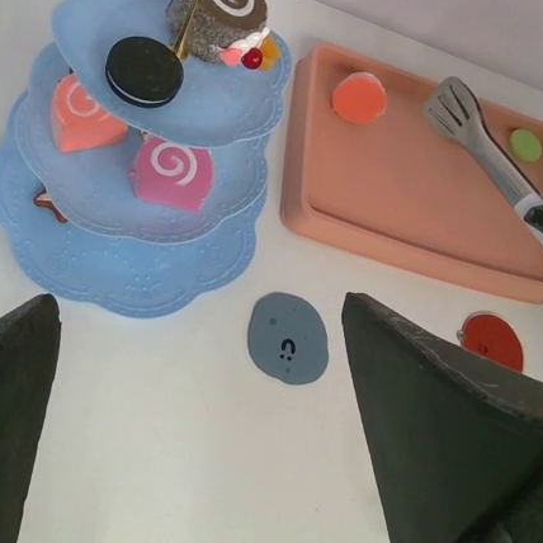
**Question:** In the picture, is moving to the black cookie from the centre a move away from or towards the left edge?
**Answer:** towards

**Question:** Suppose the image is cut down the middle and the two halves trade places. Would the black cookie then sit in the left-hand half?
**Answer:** no

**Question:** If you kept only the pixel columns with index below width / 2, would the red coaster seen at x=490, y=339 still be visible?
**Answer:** no

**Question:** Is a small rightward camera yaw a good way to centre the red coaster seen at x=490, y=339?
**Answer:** yes

